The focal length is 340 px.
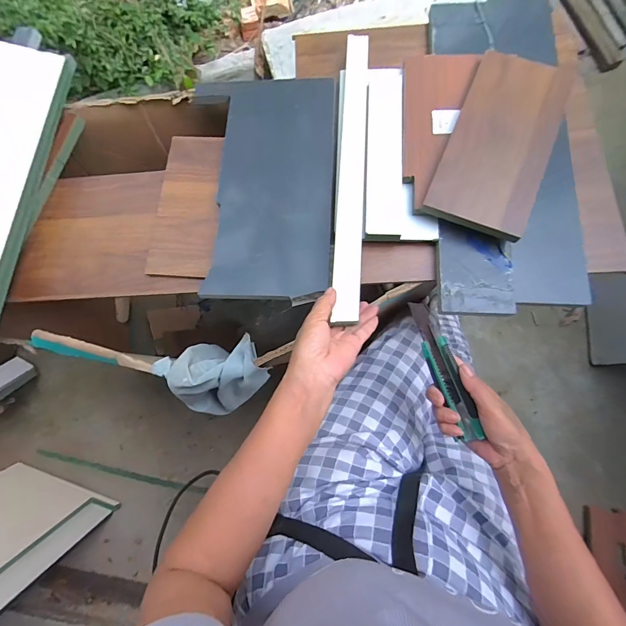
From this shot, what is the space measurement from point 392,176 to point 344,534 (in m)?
0.449

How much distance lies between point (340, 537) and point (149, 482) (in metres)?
0.834

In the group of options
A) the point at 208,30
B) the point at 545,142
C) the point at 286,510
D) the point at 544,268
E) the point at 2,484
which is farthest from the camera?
the point at 208,30

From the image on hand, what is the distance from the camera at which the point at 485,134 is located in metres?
0.453

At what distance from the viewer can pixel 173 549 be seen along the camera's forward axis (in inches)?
11.24

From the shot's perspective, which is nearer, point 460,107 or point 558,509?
point 558,509

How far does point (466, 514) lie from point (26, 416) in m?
1.229

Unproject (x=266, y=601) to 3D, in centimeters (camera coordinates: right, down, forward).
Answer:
(-4.5, 28.1, 32.7)

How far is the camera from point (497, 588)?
353 mm

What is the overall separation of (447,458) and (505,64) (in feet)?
1.904

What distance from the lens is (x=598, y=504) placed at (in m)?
0.943

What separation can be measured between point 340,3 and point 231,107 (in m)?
1.465

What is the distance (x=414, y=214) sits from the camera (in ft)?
1.562

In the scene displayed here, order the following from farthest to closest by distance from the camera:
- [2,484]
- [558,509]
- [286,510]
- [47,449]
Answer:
[47,449] > [2,484] > [286,510] > [558,509]

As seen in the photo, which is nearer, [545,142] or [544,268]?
[545,142]

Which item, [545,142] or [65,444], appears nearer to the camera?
[545,142]

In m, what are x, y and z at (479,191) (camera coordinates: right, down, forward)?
(0.217, -0.158, 0.437)

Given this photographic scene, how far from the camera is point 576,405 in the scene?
1.048m

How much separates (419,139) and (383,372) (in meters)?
0.347

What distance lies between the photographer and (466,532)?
15.82 inches

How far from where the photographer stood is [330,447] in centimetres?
43.4

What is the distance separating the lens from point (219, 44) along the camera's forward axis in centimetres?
145.4

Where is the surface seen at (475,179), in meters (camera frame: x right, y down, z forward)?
(0.214, -0.176, 0.442)
